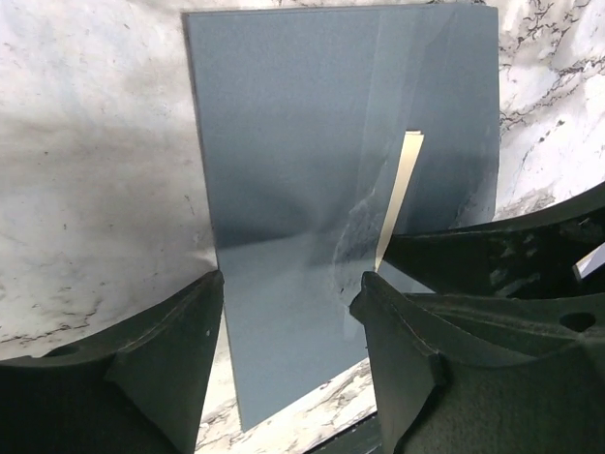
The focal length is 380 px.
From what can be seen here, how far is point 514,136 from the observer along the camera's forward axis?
9.16 inches

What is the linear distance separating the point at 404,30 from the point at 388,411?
130 mm

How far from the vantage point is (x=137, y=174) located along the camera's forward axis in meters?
0.113

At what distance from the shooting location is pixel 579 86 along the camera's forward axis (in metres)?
0.249

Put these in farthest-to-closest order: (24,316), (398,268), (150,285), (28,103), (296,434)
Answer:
(296,434) > (398,268) > (150,285) > (24,316) > (28,103)

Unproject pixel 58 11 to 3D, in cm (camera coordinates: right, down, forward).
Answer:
(-5.4, -4.8, 8.5)

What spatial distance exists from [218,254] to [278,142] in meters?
0.048

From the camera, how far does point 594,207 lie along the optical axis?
6.25 inches

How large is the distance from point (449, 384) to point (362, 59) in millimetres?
117

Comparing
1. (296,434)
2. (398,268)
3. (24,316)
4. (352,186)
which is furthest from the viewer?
(296,434)

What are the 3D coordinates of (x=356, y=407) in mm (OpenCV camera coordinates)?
(46, 152, 316)

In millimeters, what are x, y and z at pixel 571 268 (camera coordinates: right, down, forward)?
(126, 19, 174)

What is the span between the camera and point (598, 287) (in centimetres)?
16.3

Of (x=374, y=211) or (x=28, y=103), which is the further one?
(x=374, y=211)

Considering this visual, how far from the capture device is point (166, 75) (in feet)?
0.340

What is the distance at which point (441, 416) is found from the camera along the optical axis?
6.1 centimetres

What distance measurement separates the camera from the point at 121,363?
0.068m

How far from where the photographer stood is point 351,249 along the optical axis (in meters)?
0.190

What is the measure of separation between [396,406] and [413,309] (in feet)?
0.082

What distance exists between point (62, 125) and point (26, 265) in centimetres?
4.3

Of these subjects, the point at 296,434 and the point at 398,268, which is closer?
the point at 398,268

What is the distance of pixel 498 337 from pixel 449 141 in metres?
0.099

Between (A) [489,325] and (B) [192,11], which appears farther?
(A) [489,325]
